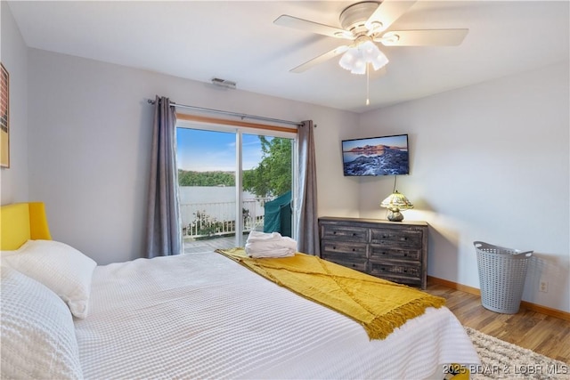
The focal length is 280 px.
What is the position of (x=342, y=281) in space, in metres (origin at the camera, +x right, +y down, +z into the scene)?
(0.34, 0.55, 1.68)

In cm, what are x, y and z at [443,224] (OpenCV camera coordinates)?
(199, 44, 355)

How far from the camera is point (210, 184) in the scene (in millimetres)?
3326

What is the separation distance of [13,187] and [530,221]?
4437mm

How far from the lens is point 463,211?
11.0 feet

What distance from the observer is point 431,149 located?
3.64 m

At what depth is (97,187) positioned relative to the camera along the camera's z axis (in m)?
2.61

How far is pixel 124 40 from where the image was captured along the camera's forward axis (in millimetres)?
2236

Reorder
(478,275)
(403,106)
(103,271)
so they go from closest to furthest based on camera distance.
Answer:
(103,271) < (478,275) < (403,106)

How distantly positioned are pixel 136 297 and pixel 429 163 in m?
3.57

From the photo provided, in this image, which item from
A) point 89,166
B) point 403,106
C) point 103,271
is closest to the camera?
point 103,271

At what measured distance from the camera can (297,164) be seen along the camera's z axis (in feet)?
12.8

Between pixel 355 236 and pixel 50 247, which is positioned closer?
pixel 50 247

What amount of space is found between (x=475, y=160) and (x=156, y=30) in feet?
11.3

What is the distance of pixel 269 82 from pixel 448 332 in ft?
9.09

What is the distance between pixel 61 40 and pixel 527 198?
14.6 feet

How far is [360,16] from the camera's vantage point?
1.76m

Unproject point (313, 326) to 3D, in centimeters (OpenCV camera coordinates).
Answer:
(12, 55, 114)

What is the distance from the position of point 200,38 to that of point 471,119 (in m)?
3.04

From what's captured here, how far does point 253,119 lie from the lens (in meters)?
3.50

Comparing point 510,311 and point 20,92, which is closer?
point 20,92

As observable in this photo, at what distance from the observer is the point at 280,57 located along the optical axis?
253 centimetres

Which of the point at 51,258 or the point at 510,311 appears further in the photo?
the point at 510,311
